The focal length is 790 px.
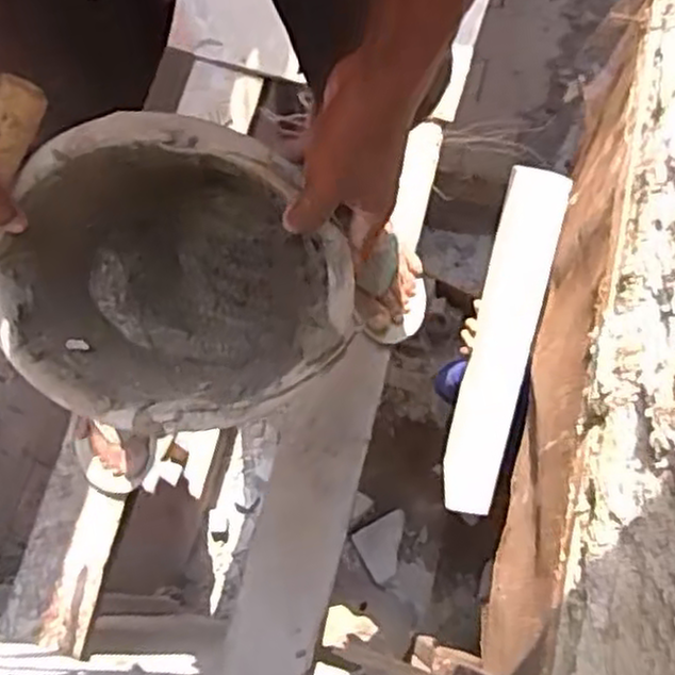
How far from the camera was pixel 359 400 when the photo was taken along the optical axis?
3.572 feet

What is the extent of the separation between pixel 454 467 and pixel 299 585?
503 millimetres

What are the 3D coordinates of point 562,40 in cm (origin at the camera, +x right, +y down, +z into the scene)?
(63.3, -82.9, 223.0)

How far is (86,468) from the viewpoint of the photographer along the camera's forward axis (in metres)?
1.061

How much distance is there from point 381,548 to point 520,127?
5.011 ft

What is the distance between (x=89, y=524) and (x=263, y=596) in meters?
0.252

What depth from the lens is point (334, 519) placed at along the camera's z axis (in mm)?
1058

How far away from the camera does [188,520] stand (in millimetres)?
2724

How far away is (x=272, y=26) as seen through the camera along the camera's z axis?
1259mm

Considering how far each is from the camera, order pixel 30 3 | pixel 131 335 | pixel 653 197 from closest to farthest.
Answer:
pixel 30 3, pixel 131 335, pixel 653 197

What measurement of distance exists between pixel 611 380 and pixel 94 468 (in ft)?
2.206

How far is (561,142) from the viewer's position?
7.962ft

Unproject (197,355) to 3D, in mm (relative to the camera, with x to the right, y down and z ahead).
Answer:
(-120, 16, 685)

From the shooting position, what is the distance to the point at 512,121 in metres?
2.354

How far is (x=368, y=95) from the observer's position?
481mm

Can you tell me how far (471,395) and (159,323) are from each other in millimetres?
863

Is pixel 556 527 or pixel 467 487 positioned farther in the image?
pixel 467 487

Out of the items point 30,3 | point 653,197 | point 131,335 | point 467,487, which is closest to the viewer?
point 30,3

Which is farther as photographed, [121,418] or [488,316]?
[488,316]

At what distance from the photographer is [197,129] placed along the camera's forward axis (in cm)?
53.7

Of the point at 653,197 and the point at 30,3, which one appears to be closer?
the point at 30,3

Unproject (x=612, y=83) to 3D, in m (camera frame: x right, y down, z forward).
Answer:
(0.397, -0.365, 1.141)

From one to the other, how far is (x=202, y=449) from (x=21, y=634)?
181.4 centimetres
